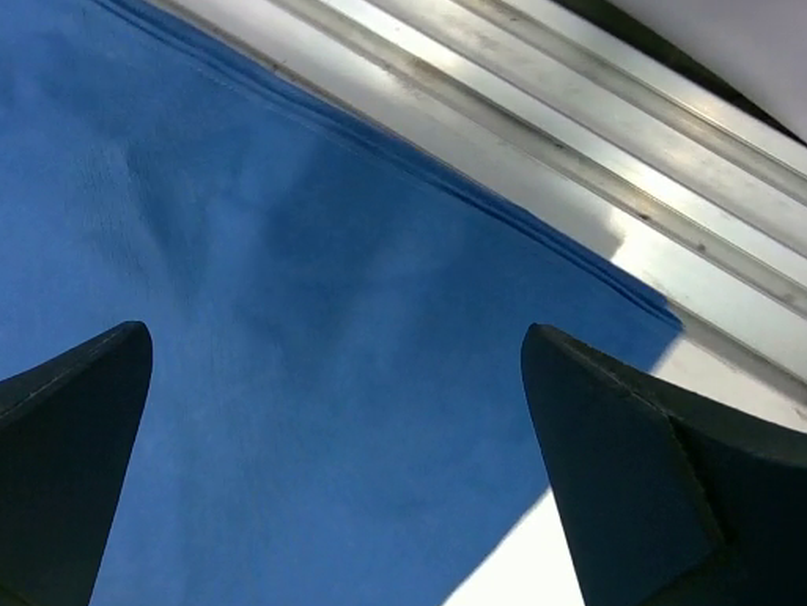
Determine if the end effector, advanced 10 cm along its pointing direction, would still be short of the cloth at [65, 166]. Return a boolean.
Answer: false
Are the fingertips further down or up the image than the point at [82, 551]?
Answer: up
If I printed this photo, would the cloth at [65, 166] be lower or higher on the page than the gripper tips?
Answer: higher
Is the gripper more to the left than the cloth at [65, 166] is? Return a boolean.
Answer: false
